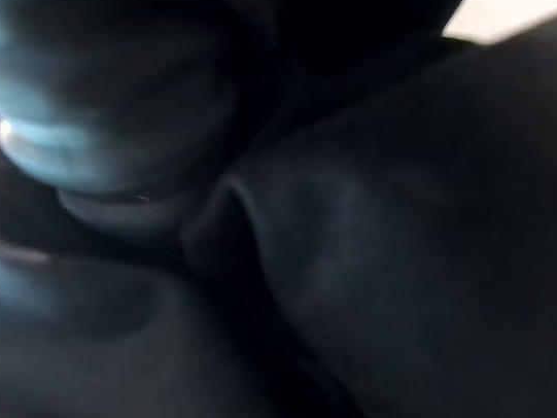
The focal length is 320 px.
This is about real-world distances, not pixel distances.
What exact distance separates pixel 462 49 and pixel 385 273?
0.05 meters

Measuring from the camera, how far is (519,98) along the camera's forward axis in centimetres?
7.3

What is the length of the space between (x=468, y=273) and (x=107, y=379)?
2.97 inches

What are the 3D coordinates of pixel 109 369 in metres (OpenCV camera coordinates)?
(-0.036, 0.034, 0.063)

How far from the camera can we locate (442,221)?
68mm

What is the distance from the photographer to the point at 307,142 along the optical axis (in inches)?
2.93

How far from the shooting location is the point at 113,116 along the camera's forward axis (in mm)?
64

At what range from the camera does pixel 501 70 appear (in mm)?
75

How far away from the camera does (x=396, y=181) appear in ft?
0.23

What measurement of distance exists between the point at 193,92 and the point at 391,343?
0.214ft

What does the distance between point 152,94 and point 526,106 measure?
0.246ft

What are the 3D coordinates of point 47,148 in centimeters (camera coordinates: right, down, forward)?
(-4.9, -1.3, 6.7)

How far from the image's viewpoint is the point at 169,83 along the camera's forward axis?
0.07 metres

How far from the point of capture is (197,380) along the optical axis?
0.06 metres

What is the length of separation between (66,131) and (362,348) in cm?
7.5

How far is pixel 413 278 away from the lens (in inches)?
2.63

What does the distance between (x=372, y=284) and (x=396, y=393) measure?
0.072ft

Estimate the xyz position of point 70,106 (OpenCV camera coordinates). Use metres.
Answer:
(-0.039, -0.019, 0.060)
